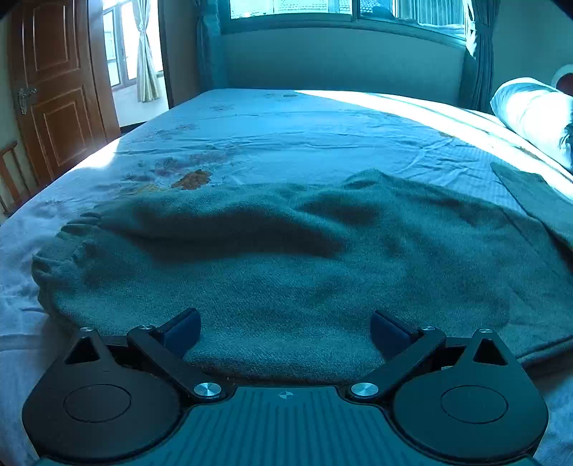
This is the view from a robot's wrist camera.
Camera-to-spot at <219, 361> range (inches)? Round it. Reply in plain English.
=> Roughly 5 inches.
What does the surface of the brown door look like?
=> Raised or recessed panels
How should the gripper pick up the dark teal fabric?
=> Pinch a raised fold and lift slowly
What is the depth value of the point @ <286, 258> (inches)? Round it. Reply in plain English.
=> Maybe 8 inches.
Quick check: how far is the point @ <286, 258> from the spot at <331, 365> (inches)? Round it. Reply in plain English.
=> Approximately 3 inches.
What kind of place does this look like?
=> A bedroom, on a bed
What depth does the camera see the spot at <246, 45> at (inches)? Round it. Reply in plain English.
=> The camera is 50 inches from the spot at <246, 45>.
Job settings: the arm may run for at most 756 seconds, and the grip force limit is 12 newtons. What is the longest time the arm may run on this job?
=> The arm may run for at most 756 seconds.
